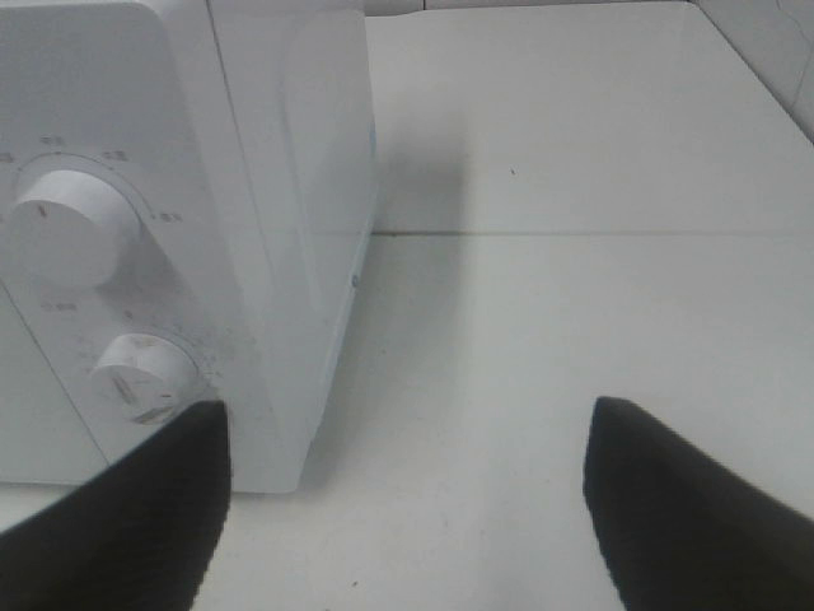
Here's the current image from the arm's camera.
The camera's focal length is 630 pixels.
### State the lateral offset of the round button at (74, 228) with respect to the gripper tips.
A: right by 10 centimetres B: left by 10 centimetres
B

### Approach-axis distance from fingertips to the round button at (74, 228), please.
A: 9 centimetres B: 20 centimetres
A

